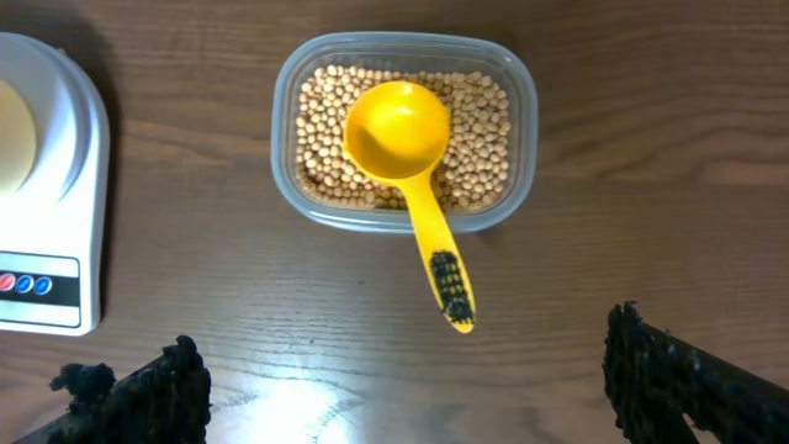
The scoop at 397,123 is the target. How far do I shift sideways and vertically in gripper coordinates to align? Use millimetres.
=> right 3 and up 21
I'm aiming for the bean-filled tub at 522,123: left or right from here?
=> right
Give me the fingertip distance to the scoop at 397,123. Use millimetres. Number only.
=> 187
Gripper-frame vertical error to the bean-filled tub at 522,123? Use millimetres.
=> up 23
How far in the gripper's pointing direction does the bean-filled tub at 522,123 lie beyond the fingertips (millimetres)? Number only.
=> 175
